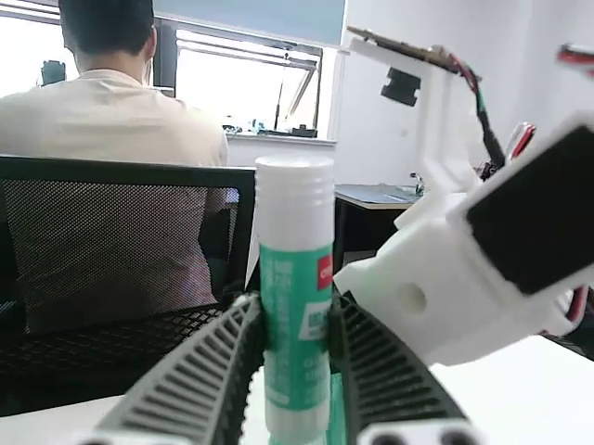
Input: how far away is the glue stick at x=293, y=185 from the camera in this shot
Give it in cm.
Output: 10.6 cm.
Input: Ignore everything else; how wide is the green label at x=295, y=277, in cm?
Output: 1.7 cm.
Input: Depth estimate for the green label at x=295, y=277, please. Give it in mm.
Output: 111 mm.
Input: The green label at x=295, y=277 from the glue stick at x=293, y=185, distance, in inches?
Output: 1.0 in.
